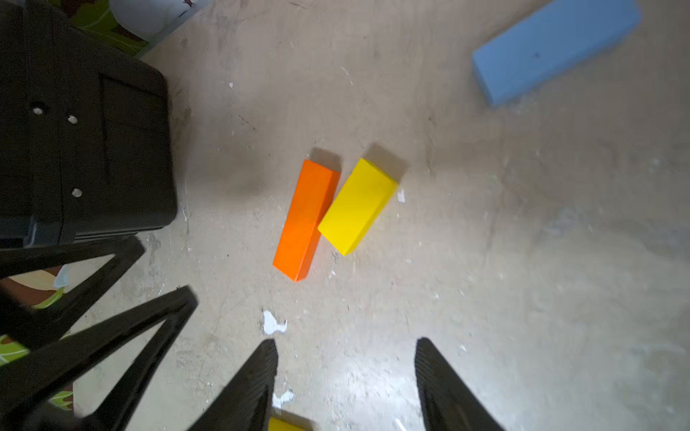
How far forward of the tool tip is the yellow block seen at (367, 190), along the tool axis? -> 93 millimetres
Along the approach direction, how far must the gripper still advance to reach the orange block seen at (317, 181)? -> 115 millimetres
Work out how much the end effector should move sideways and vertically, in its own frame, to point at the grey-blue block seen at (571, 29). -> 109 millimetres right / 110 millimetres up
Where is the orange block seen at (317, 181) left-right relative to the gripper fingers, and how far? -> 21 millimetres left
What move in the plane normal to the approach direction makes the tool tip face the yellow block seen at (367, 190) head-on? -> 16 millimetres right / 27 millimetres up
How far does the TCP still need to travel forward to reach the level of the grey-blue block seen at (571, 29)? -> 80 millimetres
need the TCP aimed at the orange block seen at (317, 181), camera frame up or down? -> up
